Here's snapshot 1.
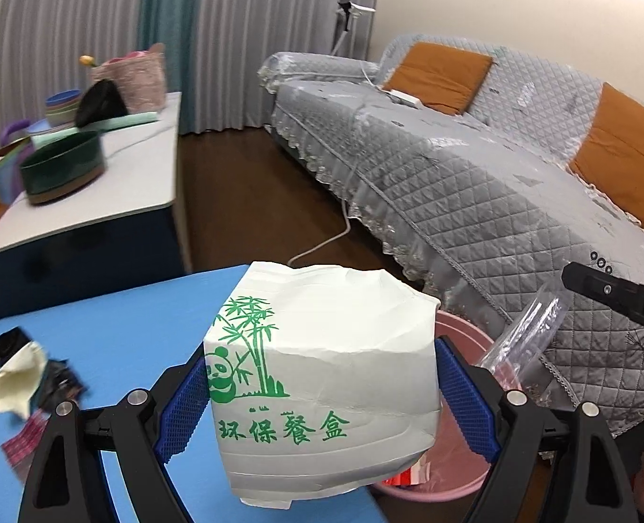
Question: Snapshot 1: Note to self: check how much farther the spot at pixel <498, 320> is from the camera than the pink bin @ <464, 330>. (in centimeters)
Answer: 14.6 cm

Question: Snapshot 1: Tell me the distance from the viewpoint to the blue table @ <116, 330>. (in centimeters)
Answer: 24.5 cm

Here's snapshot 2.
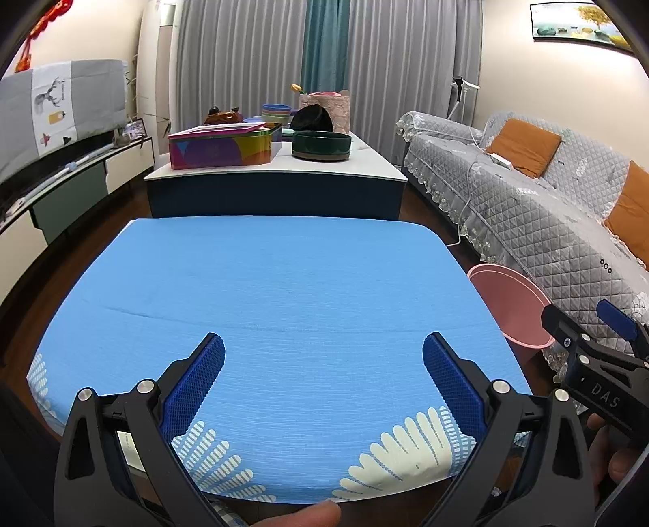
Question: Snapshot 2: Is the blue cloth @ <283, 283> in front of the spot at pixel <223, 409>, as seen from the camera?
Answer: No

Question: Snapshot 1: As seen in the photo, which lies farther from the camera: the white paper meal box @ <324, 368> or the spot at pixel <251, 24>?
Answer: The spot at pixel <251, 24>

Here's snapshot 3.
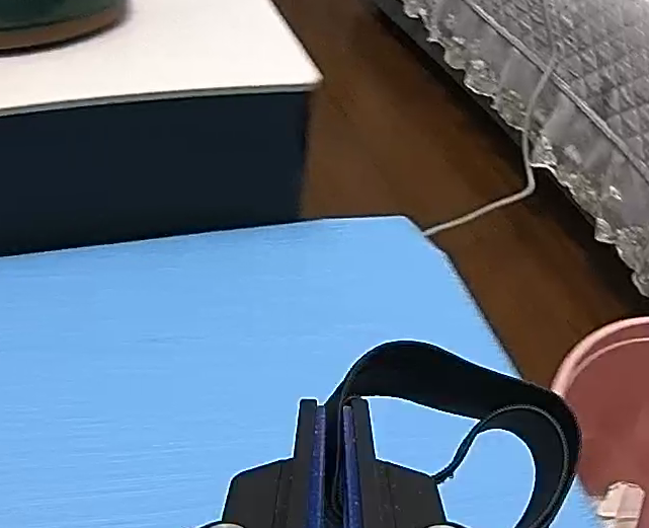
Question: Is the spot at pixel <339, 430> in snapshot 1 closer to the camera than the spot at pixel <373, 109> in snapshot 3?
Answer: Yes

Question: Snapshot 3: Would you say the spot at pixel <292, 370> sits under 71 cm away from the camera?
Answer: Yes

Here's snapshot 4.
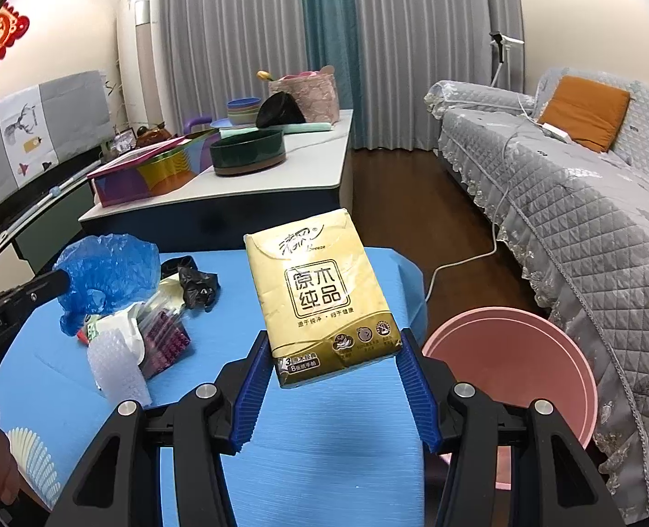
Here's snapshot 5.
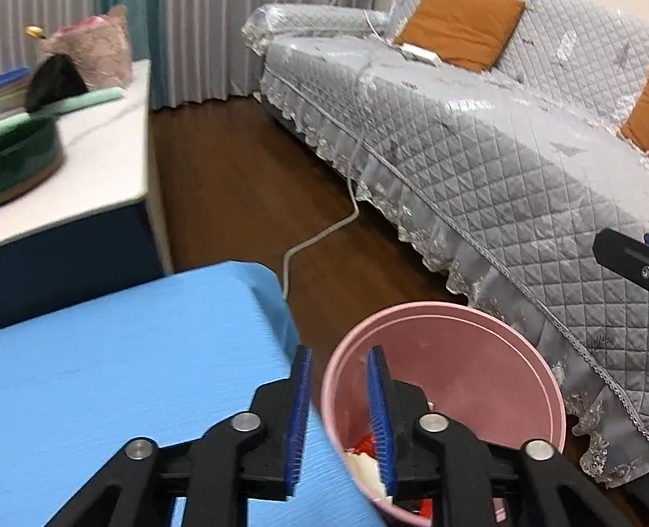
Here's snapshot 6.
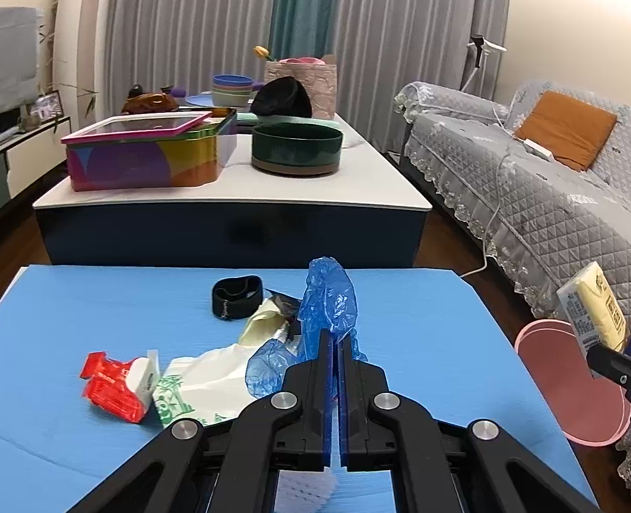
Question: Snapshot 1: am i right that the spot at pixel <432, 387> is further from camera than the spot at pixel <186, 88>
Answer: No

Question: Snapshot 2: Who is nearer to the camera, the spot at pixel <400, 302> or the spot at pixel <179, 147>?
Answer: The spot at pixel <400, 302>

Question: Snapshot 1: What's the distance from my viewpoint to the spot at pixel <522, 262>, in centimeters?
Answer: 43.3 cm

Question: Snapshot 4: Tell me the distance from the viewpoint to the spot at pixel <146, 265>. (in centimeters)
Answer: 22.3 cm

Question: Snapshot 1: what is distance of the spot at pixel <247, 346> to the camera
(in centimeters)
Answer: 9.3 cm

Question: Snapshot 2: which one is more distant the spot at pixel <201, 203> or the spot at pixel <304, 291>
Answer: The spot at pixel <201, 203>

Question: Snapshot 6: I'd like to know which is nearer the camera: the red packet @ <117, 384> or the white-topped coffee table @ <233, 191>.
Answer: The red packet

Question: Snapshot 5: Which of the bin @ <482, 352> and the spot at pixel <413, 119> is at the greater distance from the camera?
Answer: The spot at pixel <413, 119>

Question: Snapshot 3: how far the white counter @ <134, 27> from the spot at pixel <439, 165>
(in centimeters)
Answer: 78.4 cm

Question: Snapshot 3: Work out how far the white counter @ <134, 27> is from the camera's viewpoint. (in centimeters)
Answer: 39.6 cm

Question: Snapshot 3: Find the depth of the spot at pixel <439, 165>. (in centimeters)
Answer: 110.3 cm

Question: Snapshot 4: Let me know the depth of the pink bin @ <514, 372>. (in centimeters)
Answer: 34.5 cm

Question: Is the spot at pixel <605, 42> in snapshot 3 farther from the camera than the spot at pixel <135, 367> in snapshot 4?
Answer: Yes

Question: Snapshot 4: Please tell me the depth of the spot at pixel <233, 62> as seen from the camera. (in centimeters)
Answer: 171.7 cm

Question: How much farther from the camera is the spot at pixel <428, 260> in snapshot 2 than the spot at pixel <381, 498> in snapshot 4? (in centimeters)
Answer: 26.8 cm

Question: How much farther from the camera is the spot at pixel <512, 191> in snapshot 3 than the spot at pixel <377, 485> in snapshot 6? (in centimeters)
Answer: 85.4 cm

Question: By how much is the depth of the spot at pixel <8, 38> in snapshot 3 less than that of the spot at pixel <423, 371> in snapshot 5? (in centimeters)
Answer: 8.6 cm

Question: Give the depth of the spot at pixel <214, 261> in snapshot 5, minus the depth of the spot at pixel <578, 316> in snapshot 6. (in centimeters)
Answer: 68.2 cm

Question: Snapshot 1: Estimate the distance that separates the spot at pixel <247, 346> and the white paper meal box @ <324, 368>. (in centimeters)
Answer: 2.7 cm

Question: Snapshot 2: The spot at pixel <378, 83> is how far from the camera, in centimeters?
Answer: 176.3 cm

